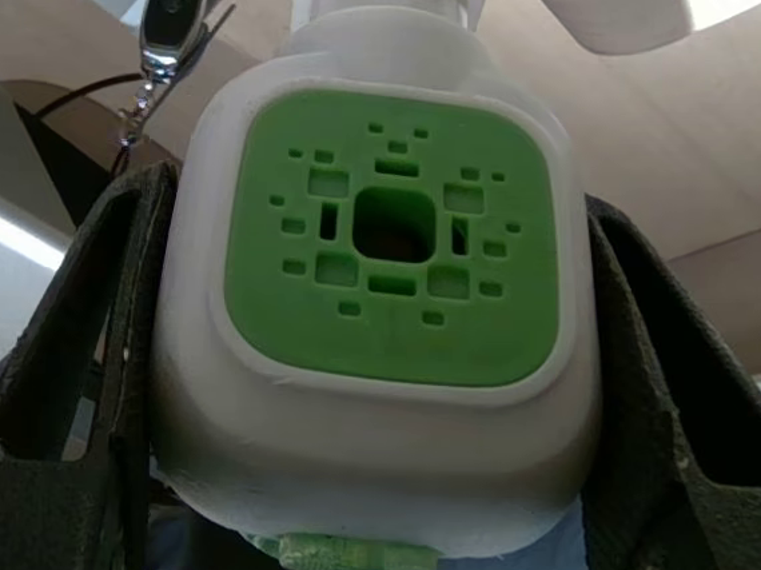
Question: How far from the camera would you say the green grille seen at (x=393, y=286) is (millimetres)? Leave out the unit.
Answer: 95

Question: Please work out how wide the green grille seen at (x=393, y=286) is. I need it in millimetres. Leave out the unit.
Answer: 36

